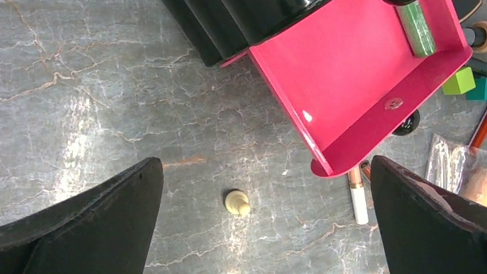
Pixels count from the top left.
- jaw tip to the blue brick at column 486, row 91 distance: 37cm
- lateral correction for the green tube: 12cm to the right
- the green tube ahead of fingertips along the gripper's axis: 18cm
